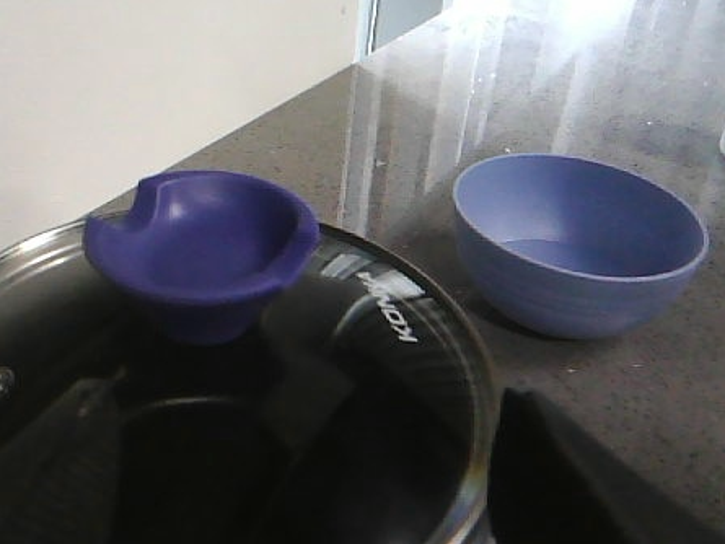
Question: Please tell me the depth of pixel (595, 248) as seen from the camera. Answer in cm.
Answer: Roughly 55.2 cm.

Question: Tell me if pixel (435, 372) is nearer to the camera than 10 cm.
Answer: nope

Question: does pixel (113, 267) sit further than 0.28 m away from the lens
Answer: nope

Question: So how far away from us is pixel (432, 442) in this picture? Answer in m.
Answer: Somewhere near 0.204 m.

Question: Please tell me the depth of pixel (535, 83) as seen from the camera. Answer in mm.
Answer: 830 mm, roughly.

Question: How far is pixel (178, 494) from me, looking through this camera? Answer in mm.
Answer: Maybe 187 mm.

